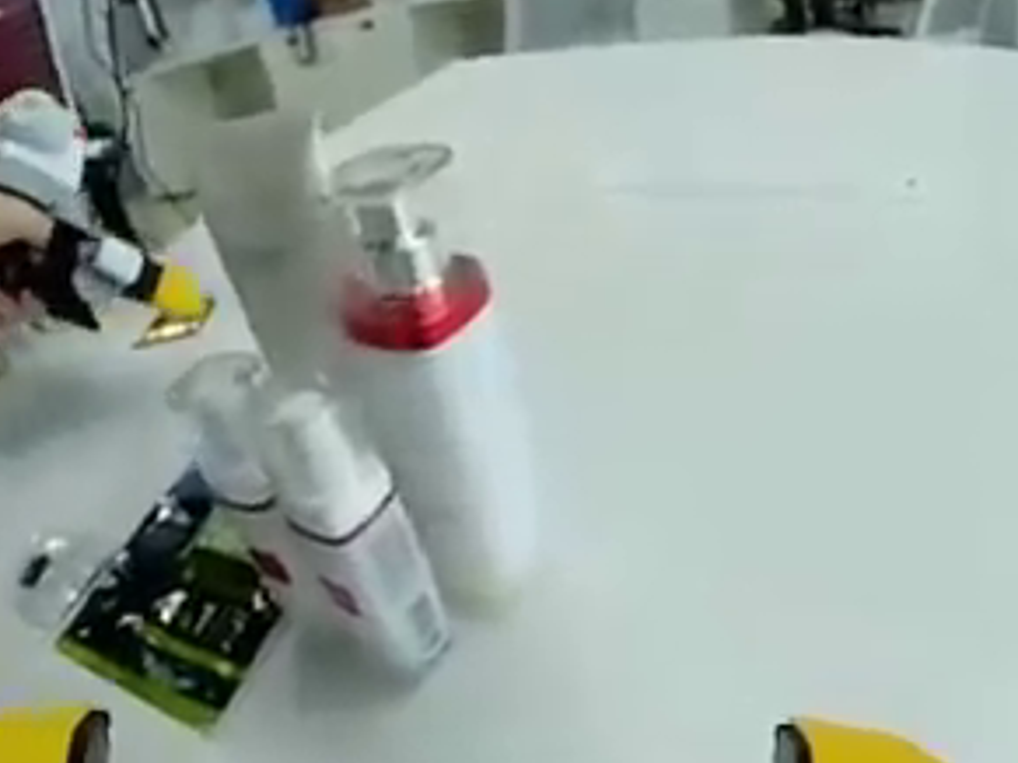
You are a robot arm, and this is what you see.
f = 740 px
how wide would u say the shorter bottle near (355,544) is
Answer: It measures about 1.4 inches.
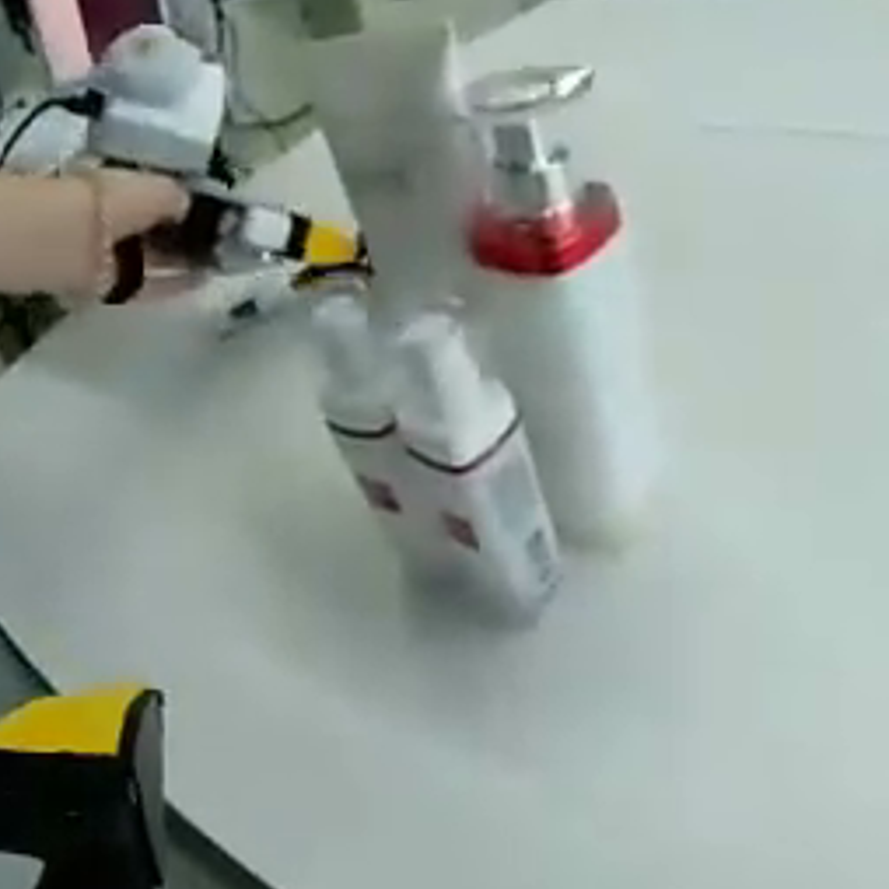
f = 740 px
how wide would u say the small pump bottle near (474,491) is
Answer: It measures about 1.4 inches.
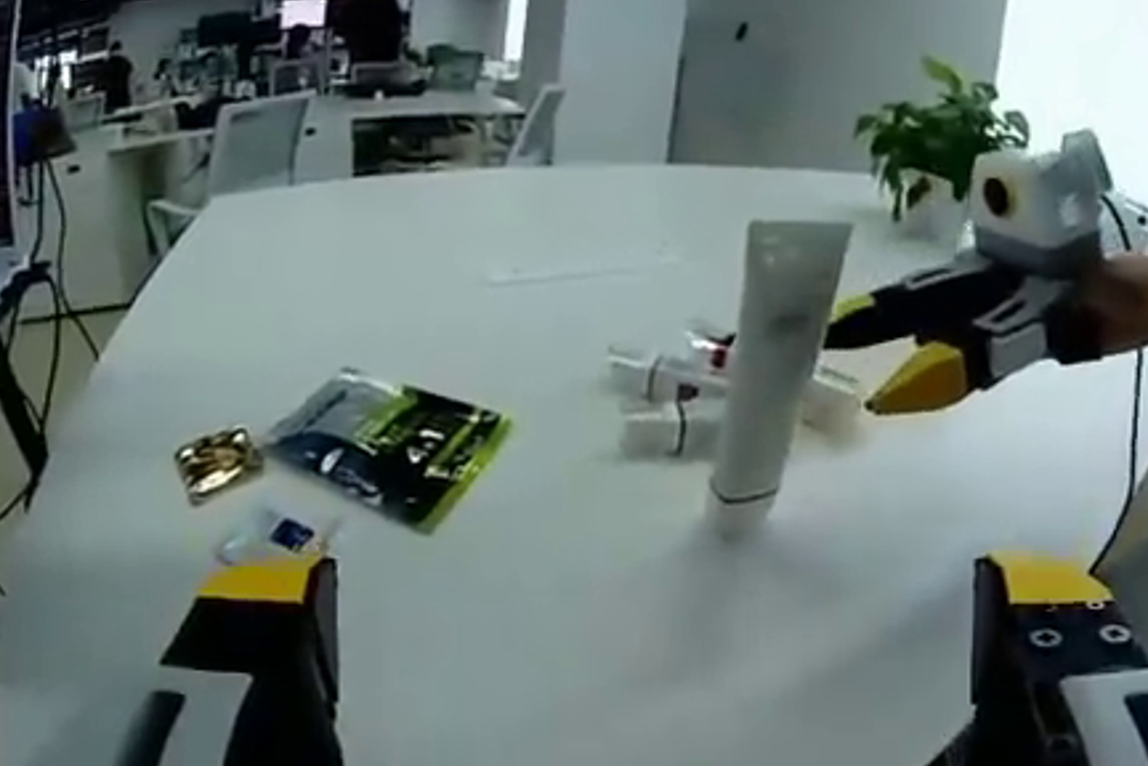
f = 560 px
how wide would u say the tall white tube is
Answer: It measures about 1.6 inches.
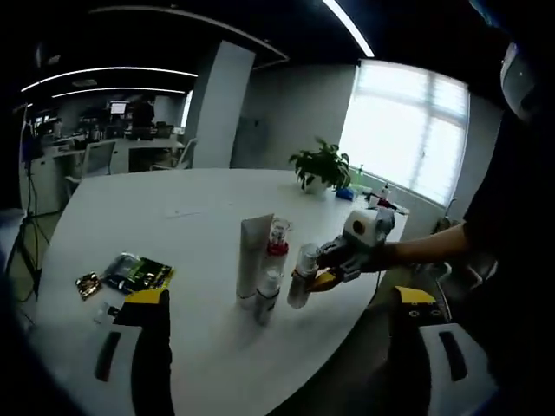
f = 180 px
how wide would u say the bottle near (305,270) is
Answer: It measures about 1.3 inches.
